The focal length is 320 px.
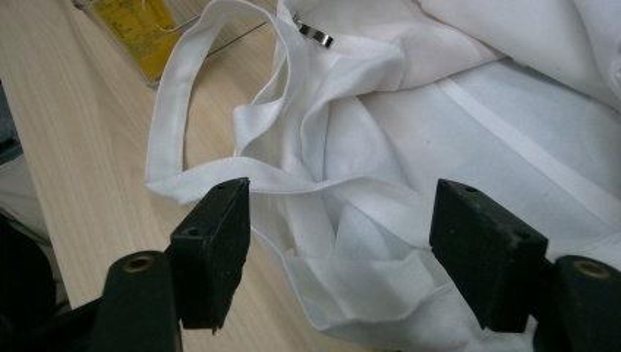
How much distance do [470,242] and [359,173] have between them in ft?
0.269

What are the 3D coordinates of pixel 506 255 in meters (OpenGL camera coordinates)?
(0.041, -0.017, -0.067)

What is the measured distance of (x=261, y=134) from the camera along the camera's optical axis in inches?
6.59

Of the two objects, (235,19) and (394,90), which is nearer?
(394,90)

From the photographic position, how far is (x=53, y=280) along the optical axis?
0.306 metres

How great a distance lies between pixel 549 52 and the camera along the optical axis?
0.197 meters

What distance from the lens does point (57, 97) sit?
28.1cm

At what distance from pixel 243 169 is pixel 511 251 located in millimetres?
125

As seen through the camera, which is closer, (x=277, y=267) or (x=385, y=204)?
(x=385, y=204)

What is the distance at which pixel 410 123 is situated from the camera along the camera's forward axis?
8.49 inches

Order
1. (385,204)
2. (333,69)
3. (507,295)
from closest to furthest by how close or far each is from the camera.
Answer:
1. (507,295)
2. (385,204)
3. (333,69)

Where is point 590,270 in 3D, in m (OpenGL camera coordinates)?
(0.055, -0.019, -0.062)

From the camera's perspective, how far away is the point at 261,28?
0.281 meters

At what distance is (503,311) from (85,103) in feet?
1.066

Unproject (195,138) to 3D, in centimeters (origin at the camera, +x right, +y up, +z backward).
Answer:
(-8.6, 2.8, -23.9)

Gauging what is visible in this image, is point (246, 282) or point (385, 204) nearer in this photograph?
point (385, 204)

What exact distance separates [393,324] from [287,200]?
3.00 inches

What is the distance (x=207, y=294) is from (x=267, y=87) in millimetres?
143

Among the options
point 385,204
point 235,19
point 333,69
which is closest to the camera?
point 385,204

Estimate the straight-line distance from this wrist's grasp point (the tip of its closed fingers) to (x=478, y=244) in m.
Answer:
0.049

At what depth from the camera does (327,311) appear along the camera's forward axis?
13.9cm

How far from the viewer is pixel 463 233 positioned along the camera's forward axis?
0.271 ft

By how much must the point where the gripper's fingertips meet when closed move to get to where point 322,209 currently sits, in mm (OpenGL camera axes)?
(-2, -12, -63)

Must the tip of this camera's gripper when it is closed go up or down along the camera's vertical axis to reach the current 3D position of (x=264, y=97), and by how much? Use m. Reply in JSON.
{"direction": "up", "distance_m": 0.053}

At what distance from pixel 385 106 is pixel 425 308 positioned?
14.2cm

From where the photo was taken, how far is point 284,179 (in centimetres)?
16.6

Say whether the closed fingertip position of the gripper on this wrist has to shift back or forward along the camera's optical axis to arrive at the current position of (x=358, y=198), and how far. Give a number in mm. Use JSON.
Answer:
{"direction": "forward", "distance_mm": 56}
